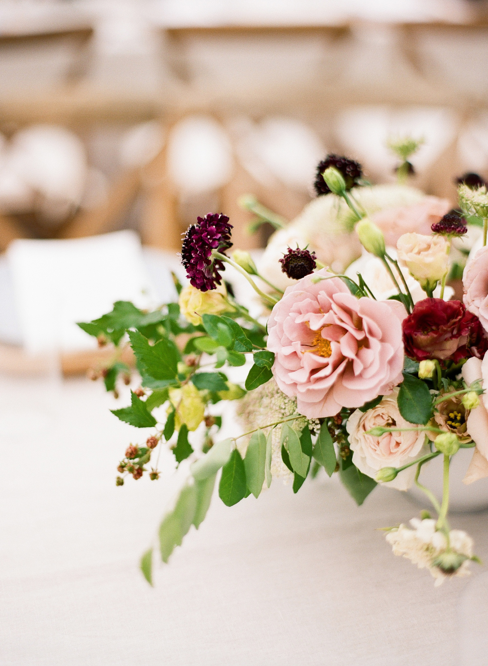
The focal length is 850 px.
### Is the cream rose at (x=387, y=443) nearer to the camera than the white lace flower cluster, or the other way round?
The white lace flower cluster

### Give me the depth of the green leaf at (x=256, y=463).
529 mm

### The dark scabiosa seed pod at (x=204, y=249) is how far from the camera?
529 mm

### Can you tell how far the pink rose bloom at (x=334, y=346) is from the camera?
492 mm

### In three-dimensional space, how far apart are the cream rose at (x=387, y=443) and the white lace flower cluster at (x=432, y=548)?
88 mm

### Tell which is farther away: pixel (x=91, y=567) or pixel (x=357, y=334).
Pixel (x=91, y=567)

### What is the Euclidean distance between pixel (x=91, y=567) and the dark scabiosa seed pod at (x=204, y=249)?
247 mm

